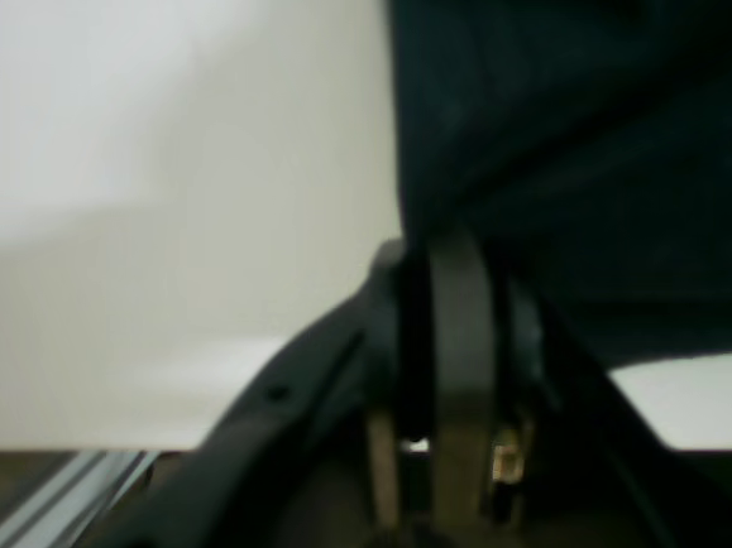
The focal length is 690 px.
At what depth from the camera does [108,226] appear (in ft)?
0.607

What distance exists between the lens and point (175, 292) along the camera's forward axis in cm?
18.5

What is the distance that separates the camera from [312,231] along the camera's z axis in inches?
6.37

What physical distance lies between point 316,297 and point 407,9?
2.70 inches

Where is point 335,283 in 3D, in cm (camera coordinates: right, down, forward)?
(-0.7, 0.3, 16.5)

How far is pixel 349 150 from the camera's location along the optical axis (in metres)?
0.151

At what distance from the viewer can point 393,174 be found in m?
0.149

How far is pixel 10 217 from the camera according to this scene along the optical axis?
197 mm

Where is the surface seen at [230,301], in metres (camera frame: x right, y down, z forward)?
(-0.034, 0.007, 0.179)

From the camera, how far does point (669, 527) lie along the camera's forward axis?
0.202 feet

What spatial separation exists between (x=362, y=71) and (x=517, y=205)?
0.138 ft

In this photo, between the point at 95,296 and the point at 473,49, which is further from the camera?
the point at 95,296

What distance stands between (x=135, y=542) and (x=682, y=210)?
0.360ft

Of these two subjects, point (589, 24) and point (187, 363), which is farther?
point (187, 363)

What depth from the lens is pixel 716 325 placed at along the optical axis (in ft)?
0.431

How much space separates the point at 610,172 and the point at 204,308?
4.26 inches

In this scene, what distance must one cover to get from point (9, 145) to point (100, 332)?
53mm

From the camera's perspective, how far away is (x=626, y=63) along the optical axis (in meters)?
0.124

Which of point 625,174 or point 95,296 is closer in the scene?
point 625,174

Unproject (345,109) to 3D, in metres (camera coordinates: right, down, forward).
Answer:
(-0.004, -0.034, 0.147)
